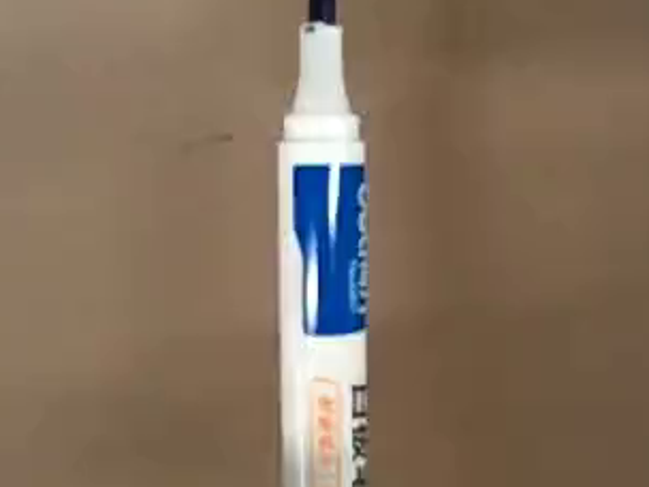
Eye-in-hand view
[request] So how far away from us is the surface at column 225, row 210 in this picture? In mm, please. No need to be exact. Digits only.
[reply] 202
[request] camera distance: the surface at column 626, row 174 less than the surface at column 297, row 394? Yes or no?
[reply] No
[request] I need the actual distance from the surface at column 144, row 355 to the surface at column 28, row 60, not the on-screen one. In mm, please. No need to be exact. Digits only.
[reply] 76
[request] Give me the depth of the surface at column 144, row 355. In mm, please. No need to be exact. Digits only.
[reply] 213
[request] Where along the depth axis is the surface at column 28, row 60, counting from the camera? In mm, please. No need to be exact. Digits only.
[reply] 194
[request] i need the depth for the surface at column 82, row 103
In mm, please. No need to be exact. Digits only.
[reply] 196
